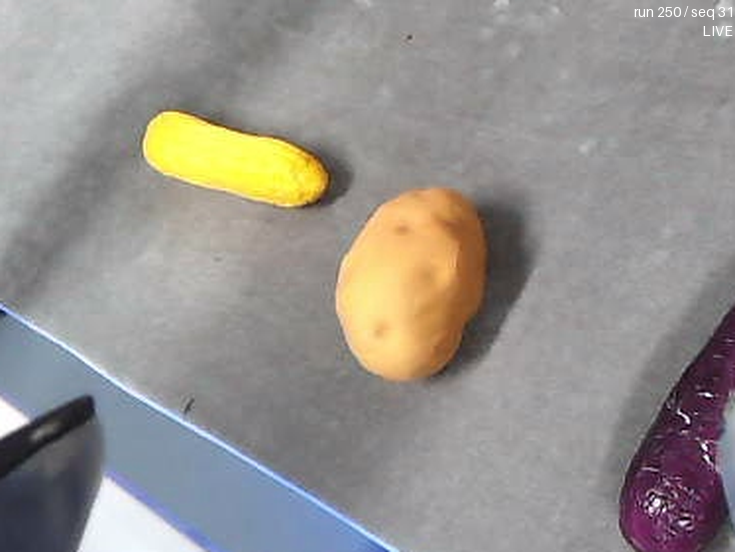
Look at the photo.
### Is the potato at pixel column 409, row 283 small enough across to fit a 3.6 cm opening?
no

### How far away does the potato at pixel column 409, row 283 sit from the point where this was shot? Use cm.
Depth: 38.5 cm.

